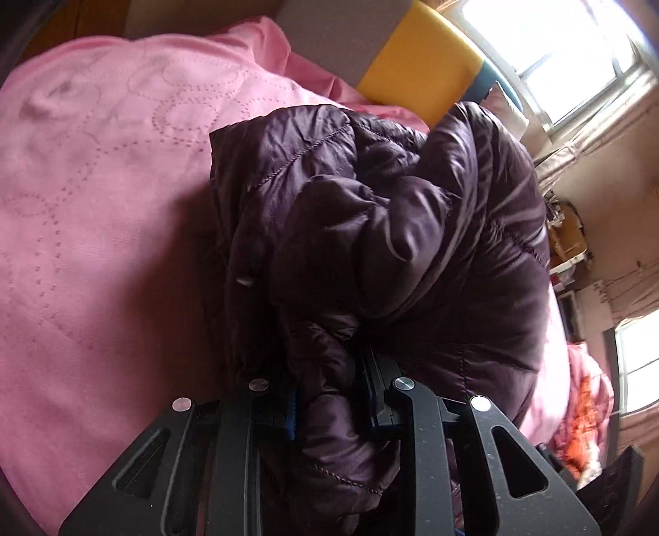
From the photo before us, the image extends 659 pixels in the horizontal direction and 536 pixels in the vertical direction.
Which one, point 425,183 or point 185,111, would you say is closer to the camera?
point 425,183

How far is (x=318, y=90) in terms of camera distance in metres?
0.672

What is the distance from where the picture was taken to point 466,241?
10.2 centimetres

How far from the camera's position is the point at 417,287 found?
92mm

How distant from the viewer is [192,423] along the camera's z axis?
6.0 cm

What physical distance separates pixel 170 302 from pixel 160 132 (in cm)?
13.8

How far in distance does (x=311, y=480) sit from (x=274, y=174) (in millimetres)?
115

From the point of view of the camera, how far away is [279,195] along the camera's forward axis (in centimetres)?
9.6

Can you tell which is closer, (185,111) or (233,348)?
(233,348)

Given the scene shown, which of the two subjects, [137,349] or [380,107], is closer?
[137,349]

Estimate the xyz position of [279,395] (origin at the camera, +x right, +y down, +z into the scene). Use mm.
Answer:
(-17, 39, 77)

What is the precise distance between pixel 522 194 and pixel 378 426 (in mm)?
131

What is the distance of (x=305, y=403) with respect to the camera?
8.0cm

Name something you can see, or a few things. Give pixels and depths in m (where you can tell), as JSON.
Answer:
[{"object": "orange-pink quilt", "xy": [585, 404]}, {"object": "pink bedspread", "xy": [103, 206]}, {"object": "dark purple quilted puffer jacket", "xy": [391, 248], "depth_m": 0.078}]

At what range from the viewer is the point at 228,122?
6.98 inches

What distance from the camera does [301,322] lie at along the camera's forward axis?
8.8 centimetres

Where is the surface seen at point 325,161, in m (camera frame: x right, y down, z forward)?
(-0.002, -0.052, 0.107)

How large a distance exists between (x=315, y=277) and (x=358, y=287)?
0.048 ft
